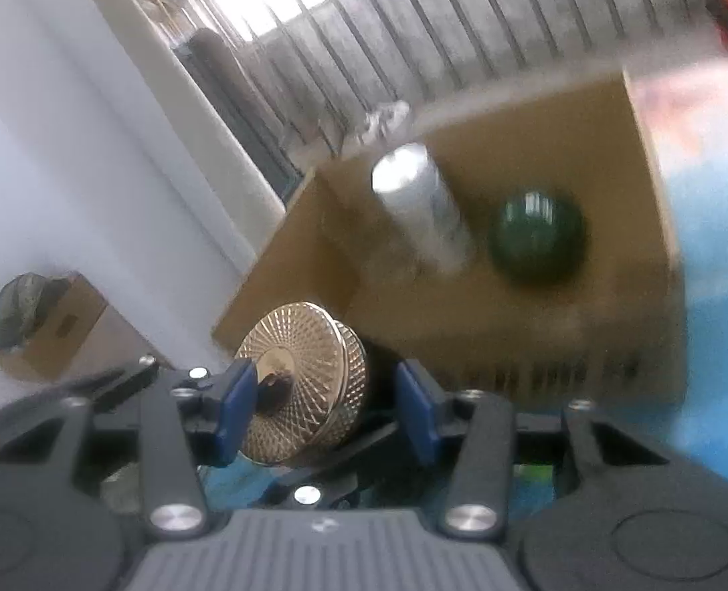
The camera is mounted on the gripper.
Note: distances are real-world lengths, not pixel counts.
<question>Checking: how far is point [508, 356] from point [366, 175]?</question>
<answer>28.3 cm</answer>
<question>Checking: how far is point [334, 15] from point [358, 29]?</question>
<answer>12.8 cm</answer>
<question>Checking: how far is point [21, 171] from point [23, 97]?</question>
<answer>18.5 cm</answer>
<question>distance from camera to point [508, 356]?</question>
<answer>25.5 cm</answer>
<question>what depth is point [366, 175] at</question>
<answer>48.3 cm</answer>
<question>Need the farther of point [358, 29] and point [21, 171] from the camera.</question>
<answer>Point [358, 29]</answer>
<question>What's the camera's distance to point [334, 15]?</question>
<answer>199.0 cm</answer>
